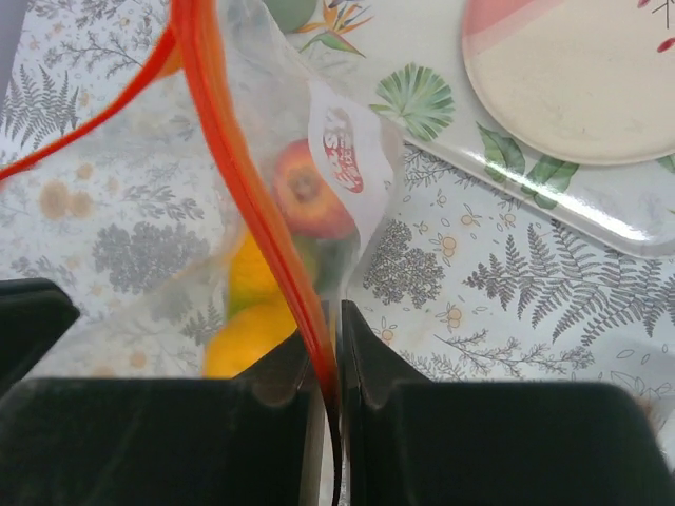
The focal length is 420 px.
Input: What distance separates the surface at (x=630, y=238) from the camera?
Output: Around 12.1 in.
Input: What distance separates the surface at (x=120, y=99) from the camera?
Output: Around 17.7 in.
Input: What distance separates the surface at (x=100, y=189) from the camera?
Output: Around 18.0 in.
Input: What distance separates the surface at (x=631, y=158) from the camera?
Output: Around 11.7 in.
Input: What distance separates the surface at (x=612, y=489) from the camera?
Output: Around 1.1 in.
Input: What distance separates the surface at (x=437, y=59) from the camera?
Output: Around 13.5 in.
